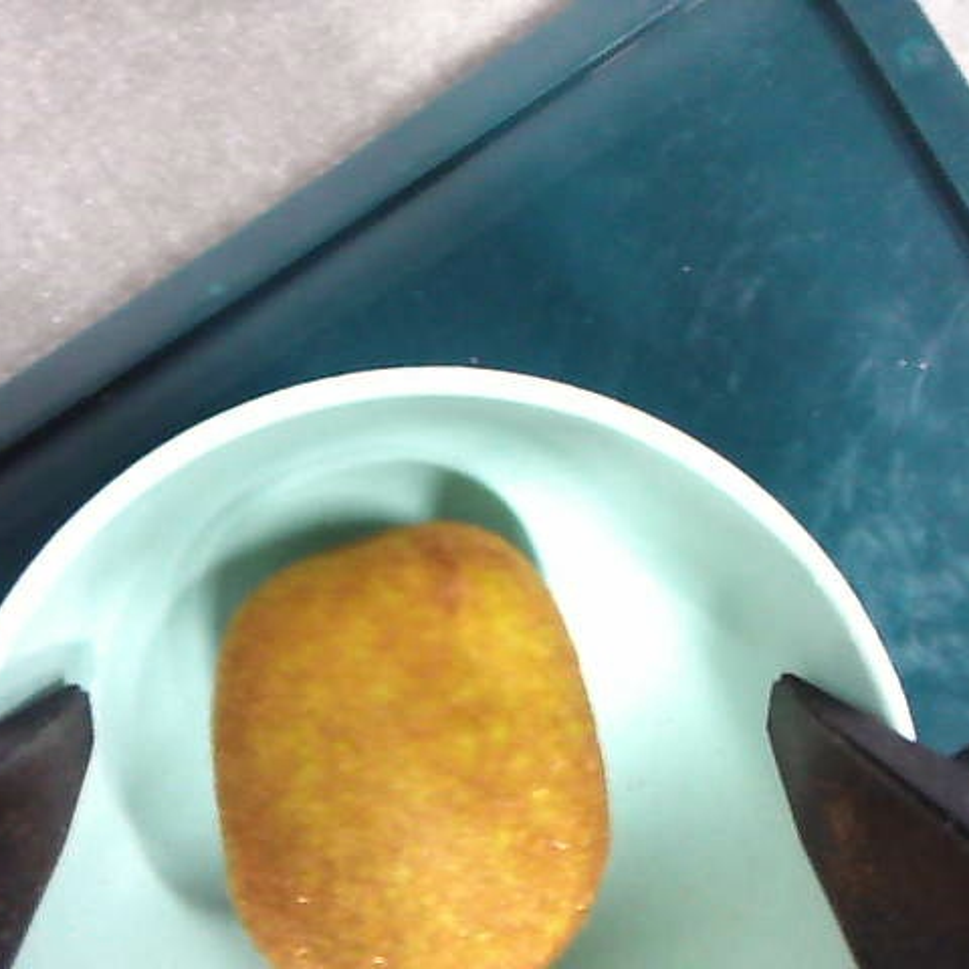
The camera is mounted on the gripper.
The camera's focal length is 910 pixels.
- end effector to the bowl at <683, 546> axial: 3.0 cm
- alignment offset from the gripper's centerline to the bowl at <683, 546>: Right by 3.9 cm; up by 1.0 cm
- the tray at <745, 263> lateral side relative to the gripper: Right
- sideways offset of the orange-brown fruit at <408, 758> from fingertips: Left by 0.5 cm
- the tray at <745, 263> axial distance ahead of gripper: 7.0 cm
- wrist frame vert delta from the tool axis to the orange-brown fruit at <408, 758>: Down by 0.6 cm
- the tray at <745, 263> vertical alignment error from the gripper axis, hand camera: Up by 5.0 cm
